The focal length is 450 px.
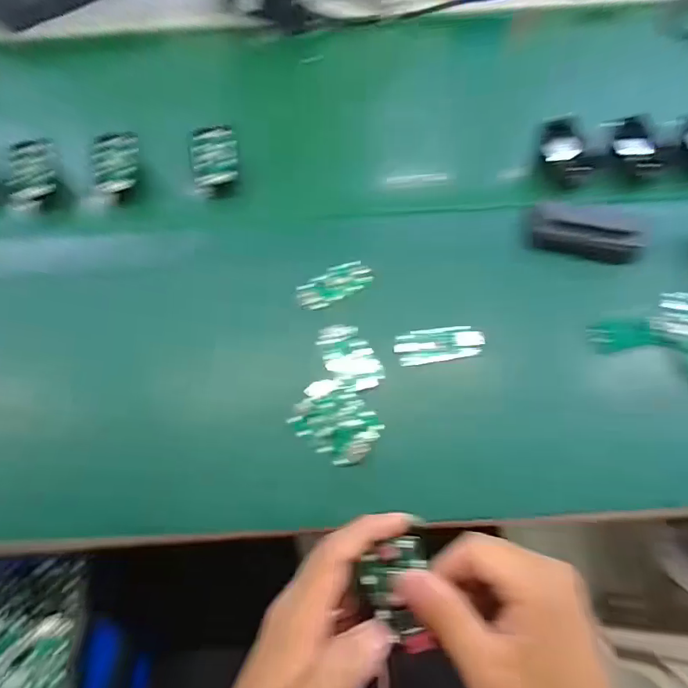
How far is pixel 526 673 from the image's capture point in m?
0.209

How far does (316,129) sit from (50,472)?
2.289 feet

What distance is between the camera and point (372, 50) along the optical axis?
0.676 metres

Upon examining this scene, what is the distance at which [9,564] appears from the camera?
42.4 cm

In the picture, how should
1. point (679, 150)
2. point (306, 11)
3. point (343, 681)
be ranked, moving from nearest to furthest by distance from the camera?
point (343, 681)
point (679, 150)
point (306, 11)

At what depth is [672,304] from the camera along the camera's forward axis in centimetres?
41.3

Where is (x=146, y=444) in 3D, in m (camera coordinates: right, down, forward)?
(-0.382, 0.195, 0.865)

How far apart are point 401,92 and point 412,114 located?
0.037m

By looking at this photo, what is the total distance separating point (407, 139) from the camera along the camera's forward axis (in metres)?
0.737

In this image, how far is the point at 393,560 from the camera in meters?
0.237

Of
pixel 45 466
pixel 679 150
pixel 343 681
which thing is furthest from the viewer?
pixel 45 466

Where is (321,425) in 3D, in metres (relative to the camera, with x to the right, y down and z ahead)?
(-0.019, 0.066, 0.365)

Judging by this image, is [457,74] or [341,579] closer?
[341,579]

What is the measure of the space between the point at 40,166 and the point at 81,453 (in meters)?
0.499

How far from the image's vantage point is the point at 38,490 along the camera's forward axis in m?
0.707

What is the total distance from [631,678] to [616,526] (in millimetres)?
297

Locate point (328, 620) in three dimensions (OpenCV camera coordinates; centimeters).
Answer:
(-0.7, 13.2, 21.4)

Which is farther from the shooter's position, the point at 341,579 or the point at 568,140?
the point at 568,140

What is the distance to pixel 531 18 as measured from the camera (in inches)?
25.32

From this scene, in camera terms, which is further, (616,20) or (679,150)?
(616,20)

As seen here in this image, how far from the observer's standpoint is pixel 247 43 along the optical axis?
0.649 metres

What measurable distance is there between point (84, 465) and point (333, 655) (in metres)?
0.735

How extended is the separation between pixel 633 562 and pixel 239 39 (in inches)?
44.27
